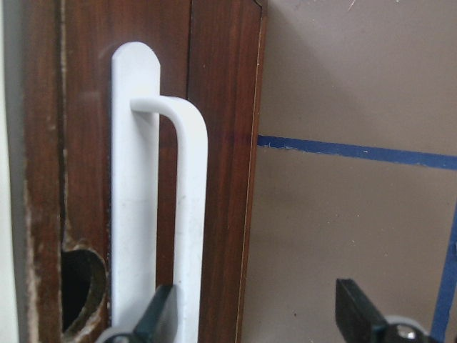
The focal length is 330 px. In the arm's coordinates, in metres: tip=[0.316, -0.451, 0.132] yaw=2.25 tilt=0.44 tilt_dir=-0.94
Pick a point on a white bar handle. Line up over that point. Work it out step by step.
White bar handle: pixel (191, 214)
Where the gripper would land: (312, 227)
Gap right in the picture ≈ -0.014 m
Gap up in the picture ≈ 0.043 m
Picture right, in the arm's axes = (cos(yaw), sin(yaw)) = (cos(2.25), sin(2.25)) = (-0.628, 0.778)
Picture up, in the arm's axes = (-sin(yaw), cos(yaw)) = (-0.778, -0.628)
Move = gap right × picture right + gap up × picture up = -0.014 × (-0.628, 0.778) + 0.043 × (-0.778, -0.628) = (-0.025, -0.038) m
New position = tip + move = (0.316, -0.451) + (-0.025, -0.038) = (0.291, -0.489) m
Distance to move = √((-0.025)² + (-0.038)²) = 0.045 m
Lined up before the move (within 0.02 m)? 0.045 ≥ 0.02, so no
